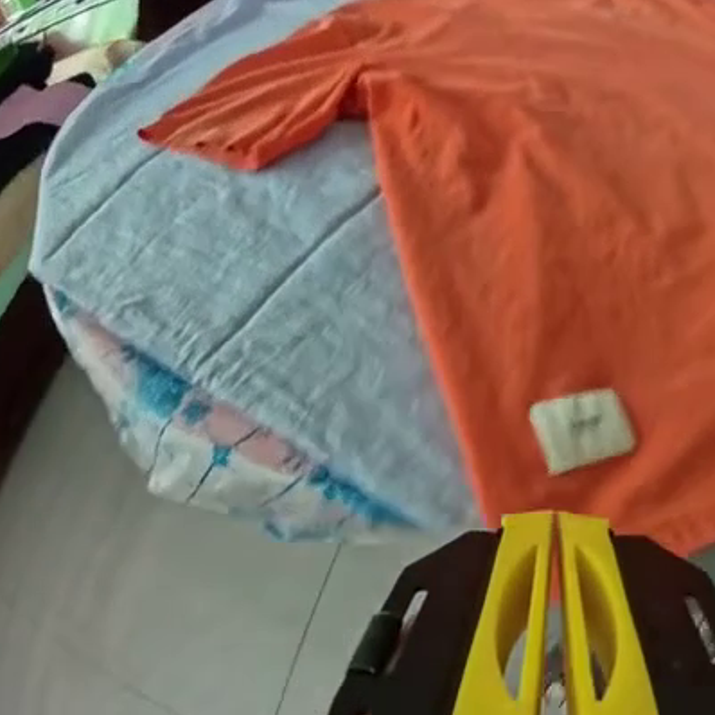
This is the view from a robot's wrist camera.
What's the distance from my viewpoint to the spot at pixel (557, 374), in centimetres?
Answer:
28.2 centimetres
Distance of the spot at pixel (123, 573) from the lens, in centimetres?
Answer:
127.4 centimetres
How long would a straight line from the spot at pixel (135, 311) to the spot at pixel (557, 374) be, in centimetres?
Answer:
31.8 centimetres
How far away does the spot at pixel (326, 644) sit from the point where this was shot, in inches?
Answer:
40.7 inches
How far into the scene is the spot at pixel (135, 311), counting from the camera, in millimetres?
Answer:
405 millimetres
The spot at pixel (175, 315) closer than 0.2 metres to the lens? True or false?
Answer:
False
